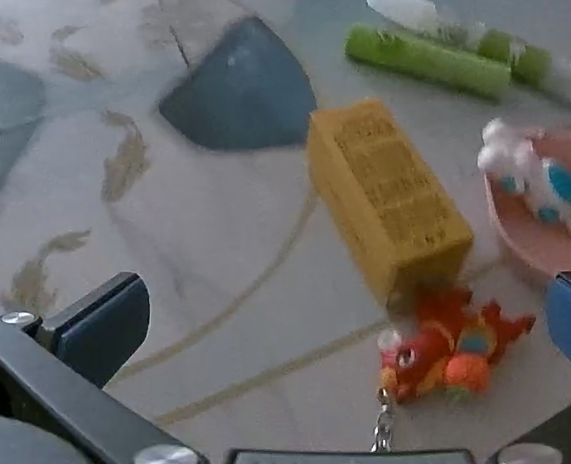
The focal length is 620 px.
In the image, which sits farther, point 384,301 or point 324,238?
point 324,238

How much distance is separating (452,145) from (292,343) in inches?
4.43

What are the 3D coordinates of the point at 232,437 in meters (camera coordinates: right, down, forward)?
(-0.017, 0.062, 0.181)

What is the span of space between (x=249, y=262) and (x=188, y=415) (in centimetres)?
5.9

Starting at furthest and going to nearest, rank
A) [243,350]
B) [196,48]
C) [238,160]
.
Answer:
1. [196,48]
2. [238,160]
3. [243,350]

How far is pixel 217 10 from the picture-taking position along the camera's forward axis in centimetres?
29.9

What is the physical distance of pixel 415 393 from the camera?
18.7 cm

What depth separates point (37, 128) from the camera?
0.247m

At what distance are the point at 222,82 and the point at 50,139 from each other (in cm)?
8.0

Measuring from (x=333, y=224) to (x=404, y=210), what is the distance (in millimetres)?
38

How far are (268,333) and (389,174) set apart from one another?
0.217 feet

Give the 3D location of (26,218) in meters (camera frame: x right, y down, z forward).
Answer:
(-0.098, -0.002, 0.221)

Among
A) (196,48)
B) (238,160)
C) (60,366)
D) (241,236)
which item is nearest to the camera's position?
(60,366)

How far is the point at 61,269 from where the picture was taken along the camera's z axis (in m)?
0.210

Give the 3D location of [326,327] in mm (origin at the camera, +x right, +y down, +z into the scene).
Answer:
(13, 32, 204)

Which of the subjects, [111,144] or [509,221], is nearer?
[509,221]

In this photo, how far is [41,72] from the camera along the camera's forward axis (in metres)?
0.266

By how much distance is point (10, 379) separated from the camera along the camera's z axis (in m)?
0.085

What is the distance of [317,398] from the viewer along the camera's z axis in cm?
19.0

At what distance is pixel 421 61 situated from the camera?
267 millimetres

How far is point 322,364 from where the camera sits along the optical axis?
0.197 metres

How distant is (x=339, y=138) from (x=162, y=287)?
80 millimetres
